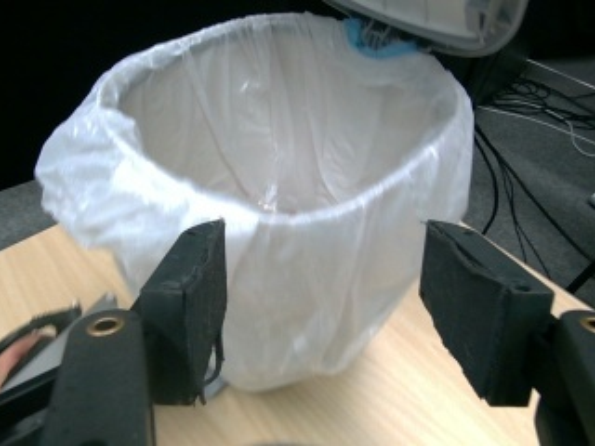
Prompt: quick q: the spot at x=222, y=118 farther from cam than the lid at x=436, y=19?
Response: Yes

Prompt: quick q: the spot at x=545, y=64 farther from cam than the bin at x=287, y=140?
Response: Yes

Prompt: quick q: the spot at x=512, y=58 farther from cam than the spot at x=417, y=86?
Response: Yes

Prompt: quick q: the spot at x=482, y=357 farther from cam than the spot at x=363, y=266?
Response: No

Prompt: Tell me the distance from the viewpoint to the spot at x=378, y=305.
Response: Approximately 26.4 cm

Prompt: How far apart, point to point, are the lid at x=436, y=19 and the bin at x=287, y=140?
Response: Approximately 16.5 cm

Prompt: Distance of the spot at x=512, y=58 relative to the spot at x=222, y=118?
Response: Approximately 183.6 cm

